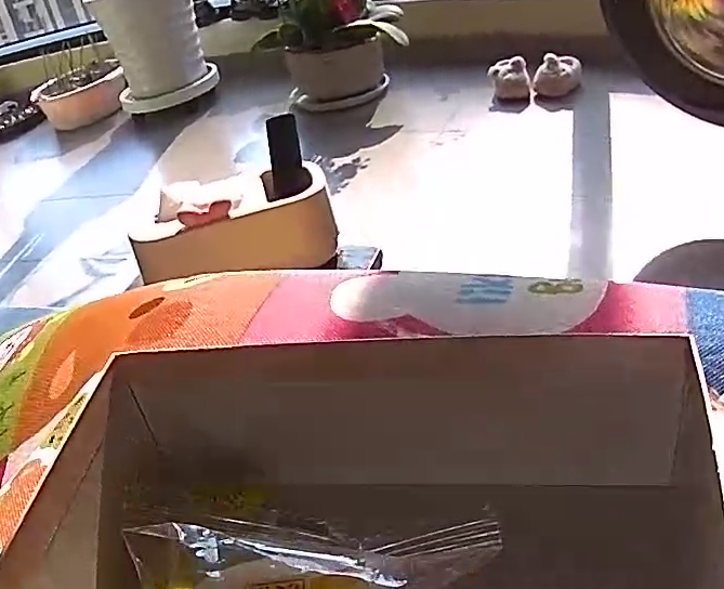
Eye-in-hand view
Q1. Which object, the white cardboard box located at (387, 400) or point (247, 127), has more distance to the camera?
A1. Point (247, 127).

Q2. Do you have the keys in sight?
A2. Nope.

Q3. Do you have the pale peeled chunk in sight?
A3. Nope.

